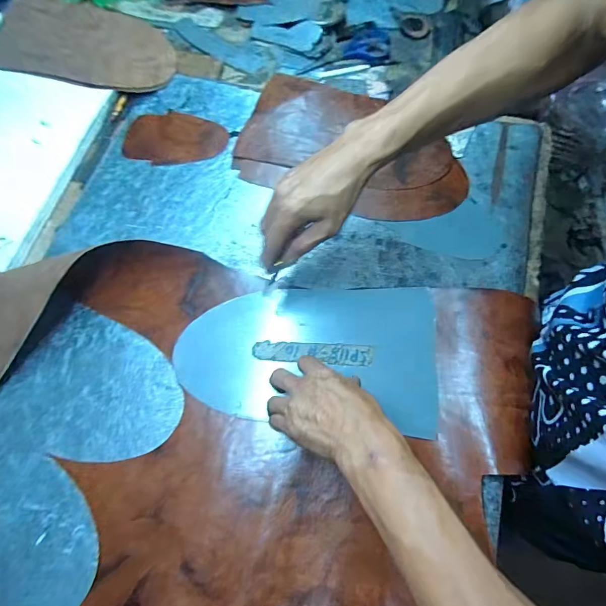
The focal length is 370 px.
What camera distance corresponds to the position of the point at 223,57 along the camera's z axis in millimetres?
662

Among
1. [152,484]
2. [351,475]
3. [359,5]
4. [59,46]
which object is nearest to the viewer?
[351,475]

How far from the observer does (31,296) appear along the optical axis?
0.441 m

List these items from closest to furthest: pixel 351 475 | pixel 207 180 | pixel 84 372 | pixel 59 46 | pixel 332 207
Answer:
pixel 351 475 → pixel 332 207 → pixel 84 372 → pixel 207 180 → pixel 59 46

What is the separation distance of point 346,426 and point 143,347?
0.938 ft

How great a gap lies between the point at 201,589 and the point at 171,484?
0.102 metres

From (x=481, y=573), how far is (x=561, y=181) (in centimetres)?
172.8

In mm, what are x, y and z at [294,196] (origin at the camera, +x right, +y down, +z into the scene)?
(-8, -101, 352)

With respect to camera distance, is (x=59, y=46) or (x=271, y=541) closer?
(x=271, y=541)

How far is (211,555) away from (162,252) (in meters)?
0.346

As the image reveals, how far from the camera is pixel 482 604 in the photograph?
211 mm

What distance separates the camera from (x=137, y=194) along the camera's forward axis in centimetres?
54.7

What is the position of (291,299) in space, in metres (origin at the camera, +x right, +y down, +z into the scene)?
(-0.015, -0.005, 0.475)

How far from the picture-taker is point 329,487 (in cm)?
39.7

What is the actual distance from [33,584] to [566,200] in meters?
1.897

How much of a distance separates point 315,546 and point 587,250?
5.371 ft

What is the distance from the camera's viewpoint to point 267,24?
679 millimetres

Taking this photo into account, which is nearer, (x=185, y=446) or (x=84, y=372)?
(x=185, y=446)

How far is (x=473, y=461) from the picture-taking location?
38.9 centimetres

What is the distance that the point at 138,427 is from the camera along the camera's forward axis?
0.427 metres

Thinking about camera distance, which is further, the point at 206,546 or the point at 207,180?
the point at 207,180

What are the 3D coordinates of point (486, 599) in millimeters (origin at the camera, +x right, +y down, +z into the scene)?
(105, 170, 213)

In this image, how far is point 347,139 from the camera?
0.347 m
